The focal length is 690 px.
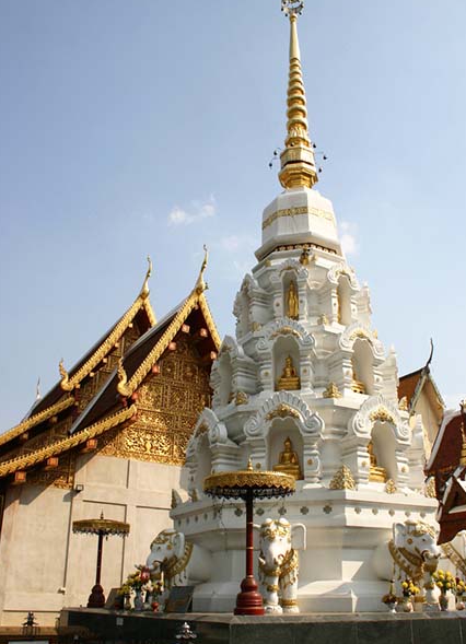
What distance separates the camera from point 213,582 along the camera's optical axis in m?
9.28

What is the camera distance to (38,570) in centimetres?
1334

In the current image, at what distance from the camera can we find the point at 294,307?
11407 mm

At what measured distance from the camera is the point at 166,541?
9431mm

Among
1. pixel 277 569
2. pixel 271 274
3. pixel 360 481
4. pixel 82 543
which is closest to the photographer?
pixel 277 569

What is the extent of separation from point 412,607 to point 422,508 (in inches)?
69.3

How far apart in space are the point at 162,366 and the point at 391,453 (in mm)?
7537

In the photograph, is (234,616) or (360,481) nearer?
(234,616)

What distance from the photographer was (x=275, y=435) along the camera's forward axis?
1011cm

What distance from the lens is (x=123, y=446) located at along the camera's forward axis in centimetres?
1524

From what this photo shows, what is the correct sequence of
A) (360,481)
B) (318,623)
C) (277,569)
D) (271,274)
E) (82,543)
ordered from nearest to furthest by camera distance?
(318,623) < (277,569) < (360,481) < (271,274) < (82,543)

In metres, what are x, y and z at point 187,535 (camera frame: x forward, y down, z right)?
(9.77, 3.03, -0.64)

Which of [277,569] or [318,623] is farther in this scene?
[277,569]

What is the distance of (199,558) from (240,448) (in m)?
1.70

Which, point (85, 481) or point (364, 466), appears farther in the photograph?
point (85, 481)

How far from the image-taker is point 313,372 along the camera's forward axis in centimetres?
1054

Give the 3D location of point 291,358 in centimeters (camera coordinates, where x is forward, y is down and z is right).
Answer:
(1087, 57, 92)

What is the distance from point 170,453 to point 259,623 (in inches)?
384

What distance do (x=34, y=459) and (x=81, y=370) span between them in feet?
11.5

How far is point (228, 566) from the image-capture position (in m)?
9.10

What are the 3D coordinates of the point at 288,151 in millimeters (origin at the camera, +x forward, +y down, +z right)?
(13195, -3250, 1054)

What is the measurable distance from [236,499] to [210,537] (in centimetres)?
77

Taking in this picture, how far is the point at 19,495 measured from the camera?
13.6 meters
